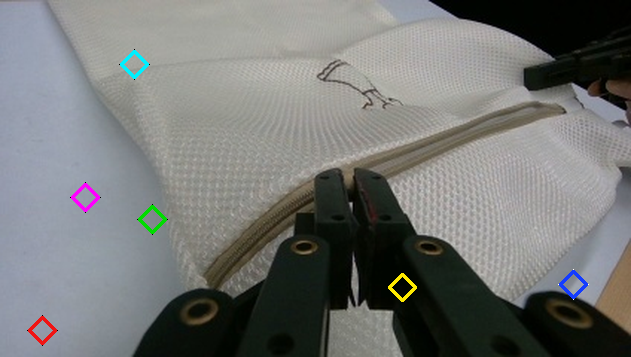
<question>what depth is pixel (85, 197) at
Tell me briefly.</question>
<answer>In this image, the depth of pixel (85, 197) is roughly 192 millimeters.</answer>
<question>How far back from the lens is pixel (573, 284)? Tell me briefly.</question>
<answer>The distance from the camera to pixel (573, 284) is 245 millimeters.</answer>
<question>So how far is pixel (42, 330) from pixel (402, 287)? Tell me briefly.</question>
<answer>A straight line from pixel (42, 330) to pixel (402, 287) would be 168 millimeters long.</answer>
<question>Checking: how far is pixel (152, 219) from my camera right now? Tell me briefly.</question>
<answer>Measured from the camera, pixel (152, 219) is 193 millimeters away.</answer>
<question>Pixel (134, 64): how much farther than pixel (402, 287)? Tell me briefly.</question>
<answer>The additional distance from the camera to pixel (134, 64), beyond pixel (402, 287), is 203 millimeters.</answer>
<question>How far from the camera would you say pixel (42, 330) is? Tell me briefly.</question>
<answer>Pixel (42, 330) appears at a camera distance of 146 millimeters.</answer>
